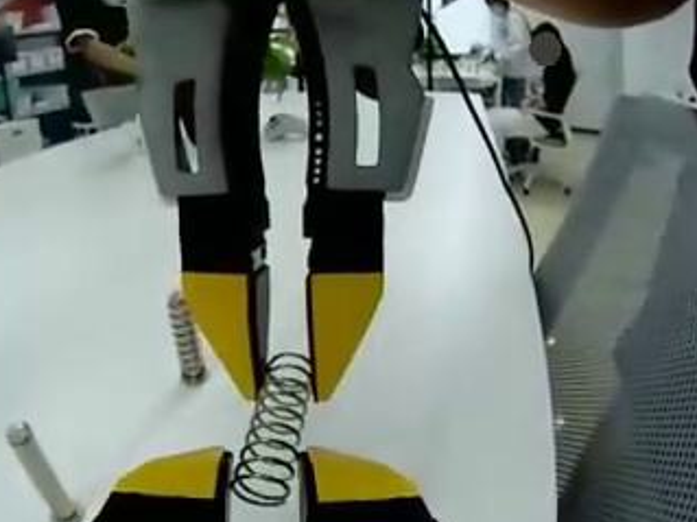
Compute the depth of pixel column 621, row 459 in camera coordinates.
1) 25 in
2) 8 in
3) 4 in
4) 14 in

2

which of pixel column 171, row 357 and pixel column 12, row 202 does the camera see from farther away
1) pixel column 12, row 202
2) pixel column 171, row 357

1

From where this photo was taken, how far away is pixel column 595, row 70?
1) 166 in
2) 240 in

1

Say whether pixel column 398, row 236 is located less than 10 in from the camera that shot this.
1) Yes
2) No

2

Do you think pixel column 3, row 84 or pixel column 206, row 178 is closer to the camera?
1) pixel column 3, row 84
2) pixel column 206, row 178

2

